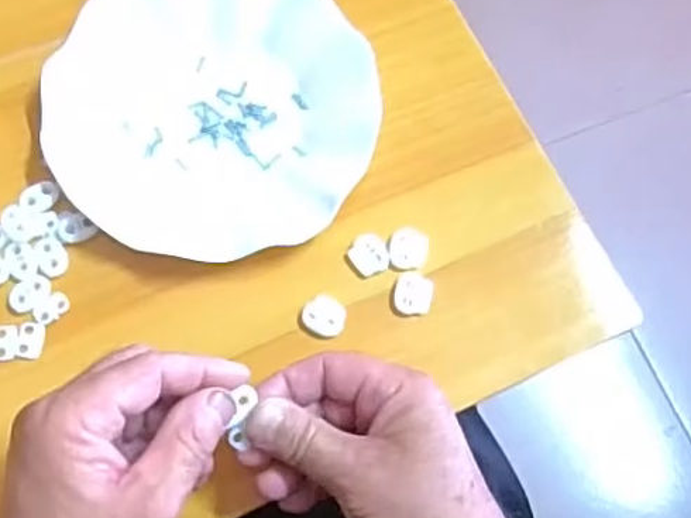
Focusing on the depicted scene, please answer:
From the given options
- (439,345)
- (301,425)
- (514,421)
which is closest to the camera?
(301,425)

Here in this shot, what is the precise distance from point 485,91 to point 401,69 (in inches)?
2.07

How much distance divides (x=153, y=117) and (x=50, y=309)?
0.12m

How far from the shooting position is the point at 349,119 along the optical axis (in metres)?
0.46

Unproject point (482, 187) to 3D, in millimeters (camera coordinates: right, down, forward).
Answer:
(82, -43, 475)

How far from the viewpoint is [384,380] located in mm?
358

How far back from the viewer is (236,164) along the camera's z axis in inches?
18.01

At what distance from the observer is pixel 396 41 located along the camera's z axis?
1.575 feet

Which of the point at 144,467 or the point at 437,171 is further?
the point at 437,171

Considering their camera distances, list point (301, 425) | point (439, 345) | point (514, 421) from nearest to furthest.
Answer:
1. point (301, 425)
2. point (439, 345)
3. point (514, 421)

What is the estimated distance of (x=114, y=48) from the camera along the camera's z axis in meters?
0.46

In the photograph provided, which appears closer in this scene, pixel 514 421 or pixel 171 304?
pixel 171 304

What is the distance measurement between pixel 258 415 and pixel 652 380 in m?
0.69

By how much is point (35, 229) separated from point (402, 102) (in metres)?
0.22

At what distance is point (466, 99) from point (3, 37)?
0.28m

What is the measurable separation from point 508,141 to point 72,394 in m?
0.29

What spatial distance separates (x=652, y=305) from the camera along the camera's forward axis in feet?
4.05

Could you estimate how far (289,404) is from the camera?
0.36m

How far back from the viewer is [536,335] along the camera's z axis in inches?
17.25

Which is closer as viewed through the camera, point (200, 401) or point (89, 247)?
point (200, 401)

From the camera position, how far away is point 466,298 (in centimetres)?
44.4

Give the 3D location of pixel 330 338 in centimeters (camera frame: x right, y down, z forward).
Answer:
(-0.8, 4.2, 42.9)

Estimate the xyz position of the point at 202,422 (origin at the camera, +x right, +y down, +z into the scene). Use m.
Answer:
(-0.059, 0.068, 0.334)
